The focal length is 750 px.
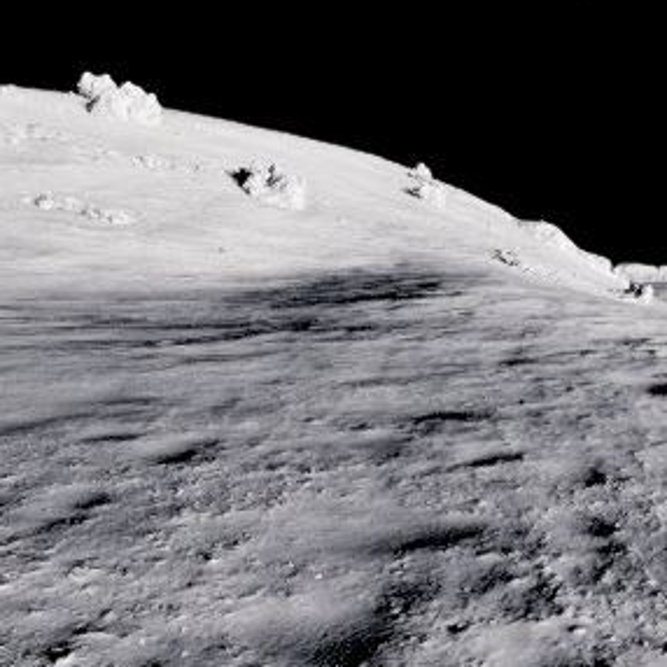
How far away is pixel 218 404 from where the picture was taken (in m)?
10.3

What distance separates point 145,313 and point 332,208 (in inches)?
1795

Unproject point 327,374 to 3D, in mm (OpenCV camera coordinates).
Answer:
(-17, 646, 12752)

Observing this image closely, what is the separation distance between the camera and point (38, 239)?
3948 cm

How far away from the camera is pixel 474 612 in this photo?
466 cm

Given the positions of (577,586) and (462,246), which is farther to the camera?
(462,246)

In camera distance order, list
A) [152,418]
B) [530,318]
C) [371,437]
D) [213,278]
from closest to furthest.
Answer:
[371,437]
[152,418]
[530,318]
[213,278]

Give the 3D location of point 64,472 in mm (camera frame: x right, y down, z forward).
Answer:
(-2350, 1210, 7317)

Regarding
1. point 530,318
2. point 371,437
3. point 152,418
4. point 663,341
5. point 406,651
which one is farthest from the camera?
point 530,318

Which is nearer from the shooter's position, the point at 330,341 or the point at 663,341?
the point at 330,341

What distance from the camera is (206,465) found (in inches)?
299

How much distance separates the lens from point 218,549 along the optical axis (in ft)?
18.5

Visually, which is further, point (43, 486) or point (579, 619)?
point (43, 486)

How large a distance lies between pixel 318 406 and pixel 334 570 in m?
5.07

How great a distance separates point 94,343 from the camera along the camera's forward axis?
1570 cm

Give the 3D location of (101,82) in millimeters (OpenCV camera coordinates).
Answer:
(-23173, -25898, 78763)

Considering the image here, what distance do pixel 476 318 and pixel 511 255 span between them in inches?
1610

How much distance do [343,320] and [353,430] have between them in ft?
39.1

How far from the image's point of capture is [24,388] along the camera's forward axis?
36.4ft

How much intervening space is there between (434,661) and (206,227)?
47338 mm

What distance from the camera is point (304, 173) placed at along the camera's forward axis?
7668cm

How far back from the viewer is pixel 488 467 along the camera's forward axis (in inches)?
299

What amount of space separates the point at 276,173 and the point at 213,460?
58.8 metres
